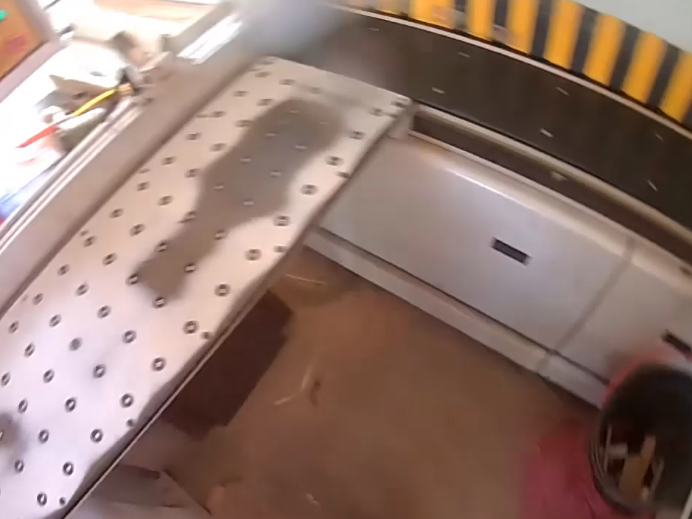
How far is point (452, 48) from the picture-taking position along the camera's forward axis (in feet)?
3.472

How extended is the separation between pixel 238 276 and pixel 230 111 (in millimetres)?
418

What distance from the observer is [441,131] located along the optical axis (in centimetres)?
90.4

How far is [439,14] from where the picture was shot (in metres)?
0.978

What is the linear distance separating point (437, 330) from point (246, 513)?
886 mm

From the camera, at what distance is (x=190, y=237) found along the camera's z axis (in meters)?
0.752

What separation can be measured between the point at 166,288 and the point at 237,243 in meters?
0.142

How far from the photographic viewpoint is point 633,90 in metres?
0.829

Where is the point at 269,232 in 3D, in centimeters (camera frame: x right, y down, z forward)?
(-12.7, -4.5, 74.4)

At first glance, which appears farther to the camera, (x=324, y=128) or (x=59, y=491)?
(x=324, y=128)

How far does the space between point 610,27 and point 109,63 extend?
160.0 centimetres

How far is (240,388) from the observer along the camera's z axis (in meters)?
1.520

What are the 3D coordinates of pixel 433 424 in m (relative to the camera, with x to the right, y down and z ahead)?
(0.286, 0.514, 1.338)

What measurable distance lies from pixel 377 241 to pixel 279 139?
550mm

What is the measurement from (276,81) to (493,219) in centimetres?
57.3

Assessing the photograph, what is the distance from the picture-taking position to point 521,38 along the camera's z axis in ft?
3.001

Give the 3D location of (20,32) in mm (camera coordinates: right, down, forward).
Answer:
(-549, -394, 556)

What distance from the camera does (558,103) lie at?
905 millimetres

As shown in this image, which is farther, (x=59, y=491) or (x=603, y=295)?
(x=603, y=295)

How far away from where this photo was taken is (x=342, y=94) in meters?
0.898
